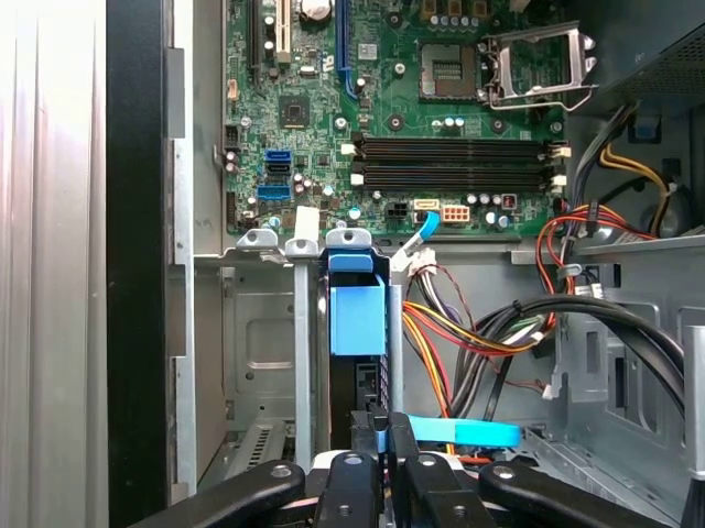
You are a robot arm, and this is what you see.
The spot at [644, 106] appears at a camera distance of 31cm.
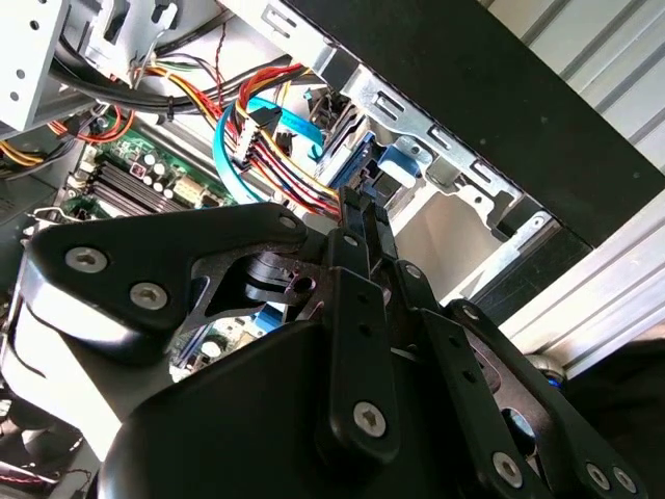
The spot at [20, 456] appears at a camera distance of 31cm.
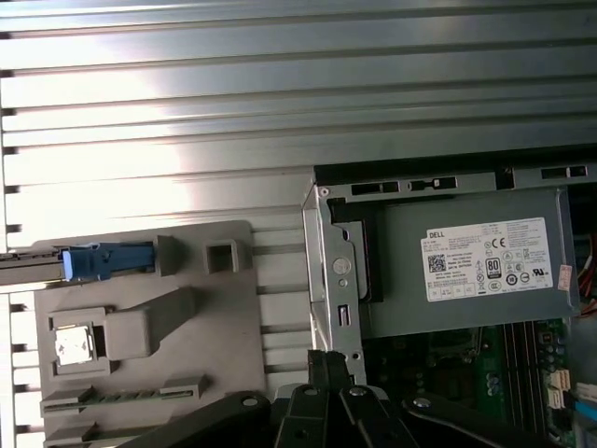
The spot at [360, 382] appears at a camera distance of 20cm.
